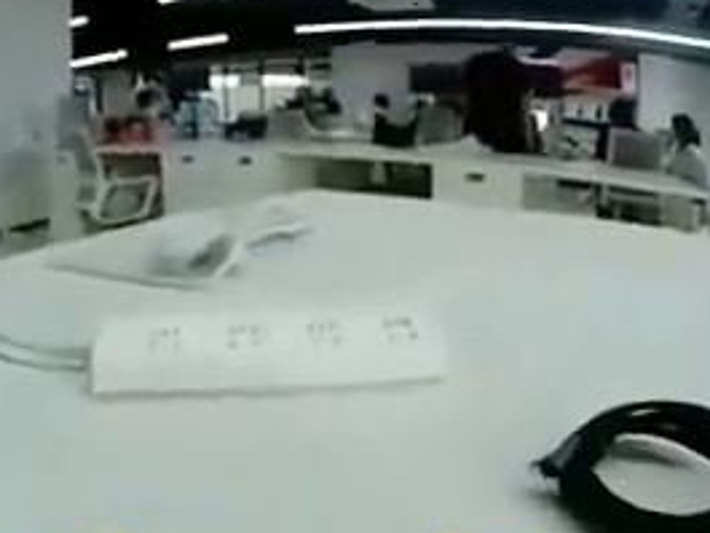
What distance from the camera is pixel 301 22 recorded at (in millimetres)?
5128

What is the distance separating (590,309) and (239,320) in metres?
0.318

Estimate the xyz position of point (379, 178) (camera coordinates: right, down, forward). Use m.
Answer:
(0.152, -0.541, 3.448)

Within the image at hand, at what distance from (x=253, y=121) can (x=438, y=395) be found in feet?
13.739

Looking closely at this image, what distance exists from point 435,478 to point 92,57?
5984 millimetres

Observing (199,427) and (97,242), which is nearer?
(199,427)

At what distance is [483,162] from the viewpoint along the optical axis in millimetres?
2453

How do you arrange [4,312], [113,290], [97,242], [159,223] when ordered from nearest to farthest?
[4,312], [113,290], [97,242], [159,223]

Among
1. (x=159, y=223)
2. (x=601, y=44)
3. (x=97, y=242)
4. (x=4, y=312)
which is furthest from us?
(x=601, y=44)

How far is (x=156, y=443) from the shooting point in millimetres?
250

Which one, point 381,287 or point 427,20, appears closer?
point 381,287

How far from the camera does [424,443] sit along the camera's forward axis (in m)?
0.263

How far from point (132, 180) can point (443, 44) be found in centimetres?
330.0

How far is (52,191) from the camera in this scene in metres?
3.629

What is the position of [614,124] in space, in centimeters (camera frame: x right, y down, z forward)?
(191.5, -104.5, 375.9)

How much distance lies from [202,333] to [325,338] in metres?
0.070

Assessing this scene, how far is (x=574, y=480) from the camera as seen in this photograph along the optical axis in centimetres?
20.5

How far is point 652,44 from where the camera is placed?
450.1cm

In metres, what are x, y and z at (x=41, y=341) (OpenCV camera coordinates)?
(-0.223, 0.052, 0.359)

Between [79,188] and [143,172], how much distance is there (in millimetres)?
479

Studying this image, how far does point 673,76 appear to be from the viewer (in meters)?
4.460

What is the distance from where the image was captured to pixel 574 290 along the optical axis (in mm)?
537

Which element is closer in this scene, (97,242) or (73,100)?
(97,242)
